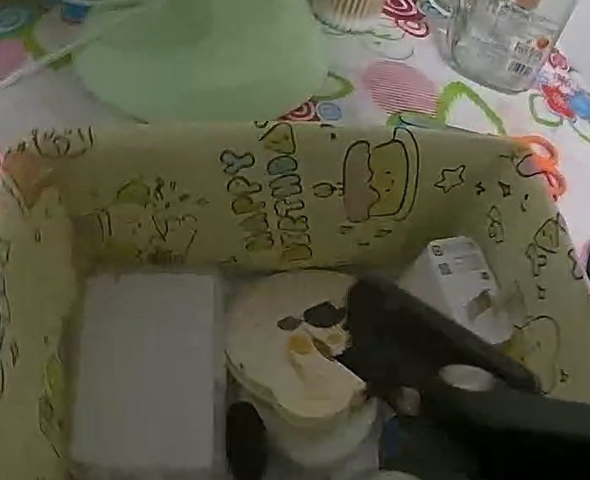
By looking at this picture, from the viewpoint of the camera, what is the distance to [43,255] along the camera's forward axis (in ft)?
0.52

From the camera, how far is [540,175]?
18.8 centimetres

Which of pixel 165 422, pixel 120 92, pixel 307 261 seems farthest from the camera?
pixel 120 92

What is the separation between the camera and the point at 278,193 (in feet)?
0.63

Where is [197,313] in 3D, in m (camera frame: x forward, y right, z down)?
(0.193, -0.037, 0.028)

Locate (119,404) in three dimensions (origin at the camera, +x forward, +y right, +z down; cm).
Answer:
(17.0, -6.1, 5.9)

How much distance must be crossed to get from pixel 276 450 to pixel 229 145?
0.12m

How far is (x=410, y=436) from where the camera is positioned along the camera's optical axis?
0.216 ft

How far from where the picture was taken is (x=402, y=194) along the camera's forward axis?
202 millimetres

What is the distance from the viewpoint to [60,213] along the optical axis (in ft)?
0.56

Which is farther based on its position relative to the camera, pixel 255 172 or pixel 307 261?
pixel 307 261

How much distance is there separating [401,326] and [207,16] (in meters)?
0.27

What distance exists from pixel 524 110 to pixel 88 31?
1.072ft

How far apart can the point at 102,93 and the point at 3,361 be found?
217mm

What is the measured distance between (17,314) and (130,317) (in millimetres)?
58

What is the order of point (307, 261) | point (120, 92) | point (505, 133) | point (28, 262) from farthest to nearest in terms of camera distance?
1. point (505, 133)
2. point (120, 92)
3. point (307, 261)
4. point (28, 262)

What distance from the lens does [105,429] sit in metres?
0.16

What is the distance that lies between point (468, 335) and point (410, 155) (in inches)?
4.44

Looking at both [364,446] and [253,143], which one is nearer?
[253,143]

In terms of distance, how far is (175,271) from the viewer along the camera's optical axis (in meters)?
0.21

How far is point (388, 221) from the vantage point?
0.21 metres

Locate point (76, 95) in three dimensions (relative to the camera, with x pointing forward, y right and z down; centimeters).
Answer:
(29.6, -13.4, -9.3)

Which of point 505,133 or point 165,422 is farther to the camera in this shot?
point 505,133
